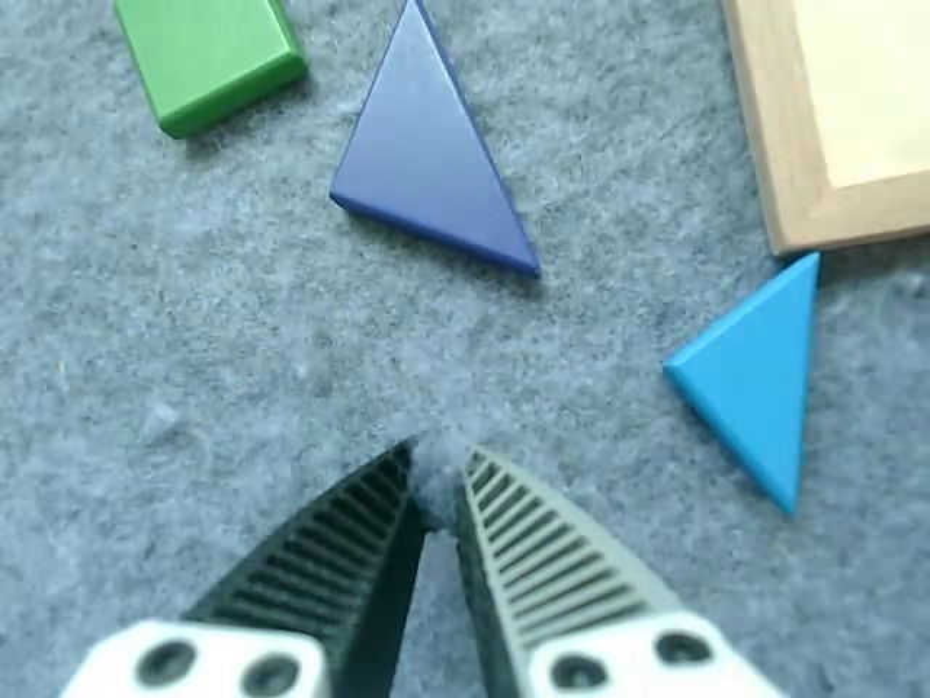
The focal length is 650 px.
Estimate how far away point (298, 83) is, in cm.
14.7
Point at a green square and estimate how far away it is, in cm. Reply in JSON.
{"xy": [209, 50], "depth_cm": 14.2}
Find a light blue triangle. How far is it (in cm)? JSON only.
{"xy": [756, 370], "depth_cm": 11.7}
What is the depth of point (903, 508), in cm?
11.9
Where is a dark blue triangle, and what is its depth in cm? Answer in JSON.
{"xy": [427, 151], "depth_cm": 13.2}
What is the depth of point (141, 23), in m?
0.144
